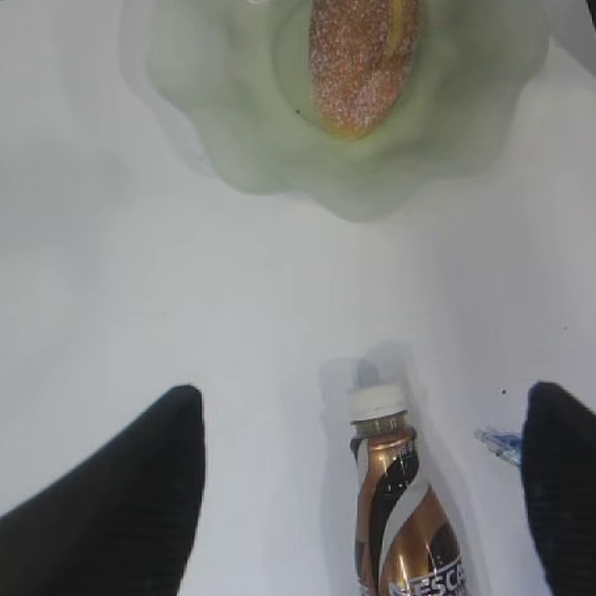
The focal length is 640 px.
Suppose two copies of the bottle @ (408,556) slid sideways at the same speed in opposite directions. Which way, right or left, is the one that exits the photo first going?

right

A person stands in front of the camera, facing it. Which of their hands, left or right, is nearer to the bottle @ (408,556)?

left

